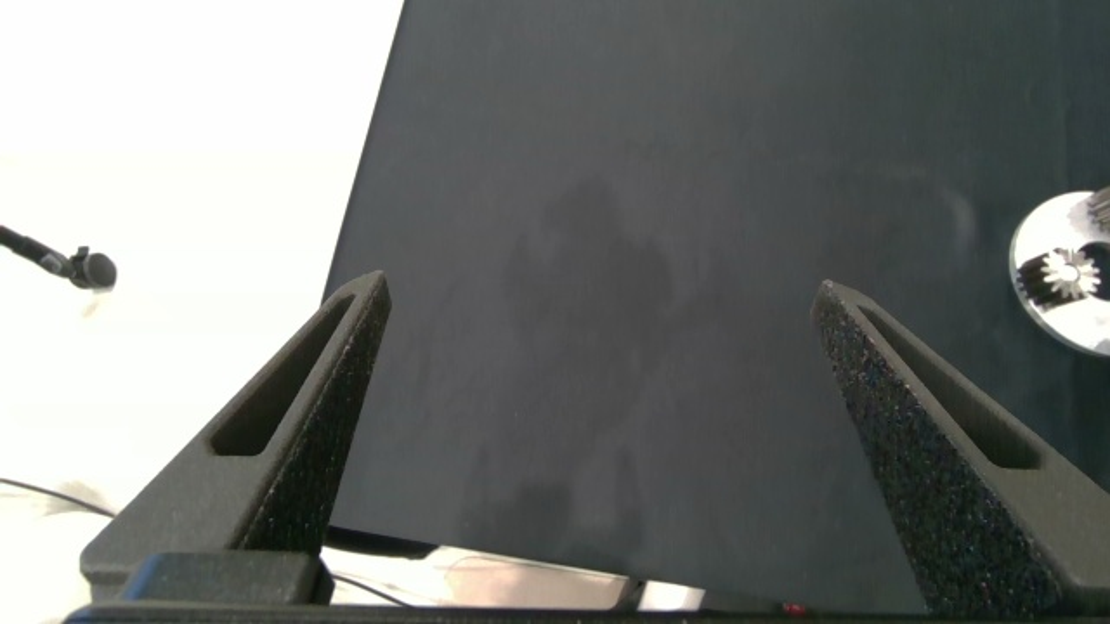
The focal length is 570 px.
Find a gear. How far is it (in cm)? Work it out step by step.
Position in the image: (1058, 276)
Edge pixels: (1050, 252), (1067, 303)
Size in pixels = √((1067 - 1050)² + (303 - 252)²) = 54 px
Actual size ≈ 4.0 cm
Depth = focal length · actual size / size in pixels = 570 · 4.0 / 54 = 42.2 cm
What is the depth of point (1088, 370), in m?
0.426
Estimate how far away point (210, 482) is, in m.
0.071
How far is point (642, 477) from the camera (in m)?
0.417
